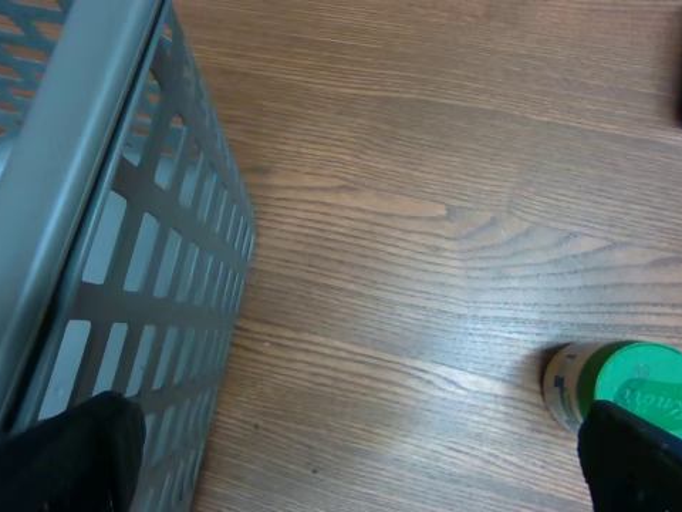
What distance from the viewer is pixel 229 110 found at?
39.7 cm

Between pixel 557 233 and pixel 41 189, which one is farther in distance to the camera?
pixel 557 233

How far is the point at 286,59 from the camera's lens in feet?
1.32

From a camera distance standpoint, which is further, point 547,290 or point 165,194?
point 547,290

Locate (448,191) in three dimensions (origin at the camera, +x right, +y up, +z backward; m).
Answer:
(0.086, 0.052, -0.369)

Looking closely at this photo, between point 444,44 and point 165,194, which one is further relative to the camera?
point 444,44

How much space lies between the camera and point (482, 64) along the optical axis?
15.32 inches

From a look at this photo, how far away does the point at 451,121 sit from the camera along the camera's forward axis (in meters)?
0.38

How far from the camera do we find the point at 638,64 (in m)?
0.38

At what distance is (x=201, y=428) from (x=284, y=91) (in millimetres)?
273

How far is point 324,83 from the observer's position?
1.298 feet

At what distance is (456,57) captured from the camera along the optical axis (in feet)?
1.29

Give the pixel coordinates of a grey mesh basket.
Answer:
[70,214]

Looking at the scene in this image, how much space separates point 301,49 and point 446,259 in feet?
0.73

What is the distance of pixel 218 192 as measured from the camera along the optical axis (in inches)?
8.94

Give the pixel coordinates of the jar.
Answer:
[638, 398]

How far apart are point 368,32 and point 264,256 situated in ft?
0.71

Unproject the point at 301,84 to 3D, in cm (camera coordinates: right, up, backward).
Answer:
(-3.3, 14.7, -39.7)

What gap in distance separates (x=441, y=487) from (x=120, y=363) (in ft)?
0.86
